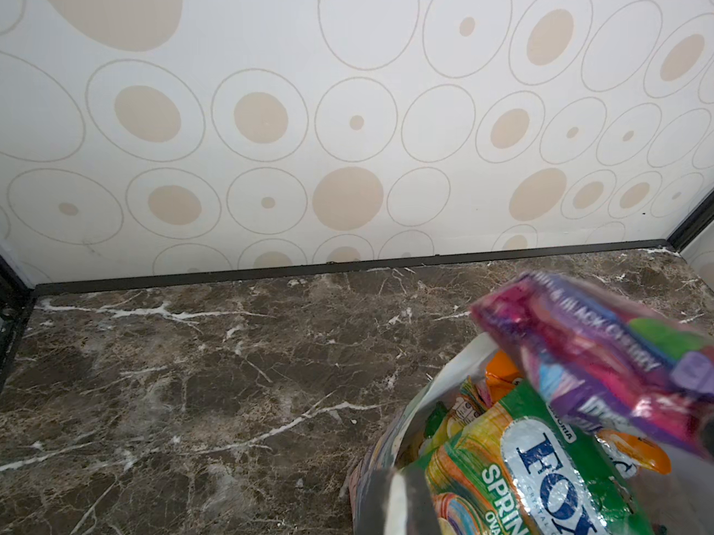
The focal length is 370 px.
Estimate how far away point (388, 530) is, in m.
0.072
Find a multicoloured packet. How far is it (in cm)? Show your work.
Location: (622, 368)
Endpoints: (604, 425), (655, 311)
Size in the image = √((655 - 604)² + (425 - 311)²) = 125 px
True size ≈ 4.4 cm
Depth = focal length · true size / size in the image = 370 · 4.4 / 125 = 13.0 cm
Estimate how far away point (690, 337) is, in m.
0.129
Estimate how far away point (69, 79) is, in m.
0.343
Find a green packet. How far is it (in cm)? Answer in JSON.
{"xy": [541, 519], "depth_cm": 19.3}
